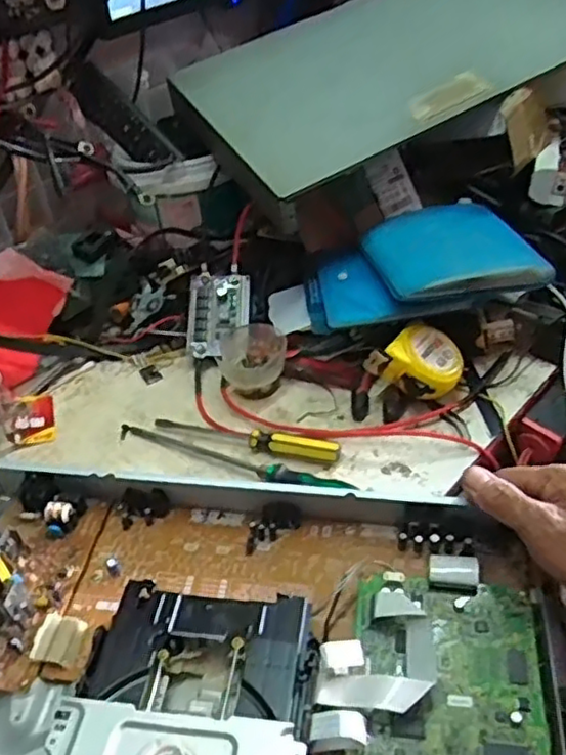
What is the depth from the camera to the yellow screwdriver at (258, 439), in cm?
59.6
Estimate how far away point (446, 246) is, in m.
0.643
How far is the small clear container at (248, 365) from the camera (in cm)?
65.2
